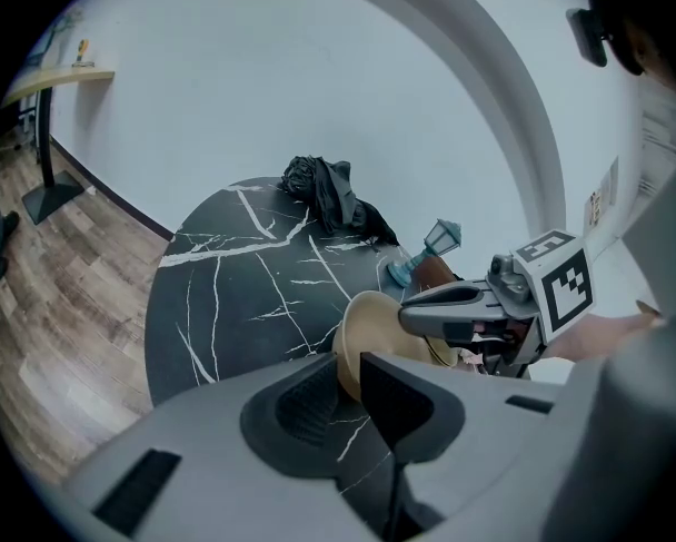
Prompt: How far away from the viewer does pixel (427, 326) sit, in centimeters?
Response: 15.1 cm

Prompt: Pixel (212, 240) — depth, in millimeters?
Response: 141 mm

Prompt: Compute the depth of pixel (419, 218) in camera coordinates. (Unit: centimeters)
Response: 63.4 cm

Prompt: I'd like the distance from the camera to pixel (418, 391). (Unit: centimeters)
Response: 5.7 cm

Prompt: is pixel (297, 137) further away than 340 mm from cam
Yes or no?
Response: yes

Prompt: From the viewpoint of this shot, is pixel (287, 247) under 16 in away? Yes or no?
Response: yes

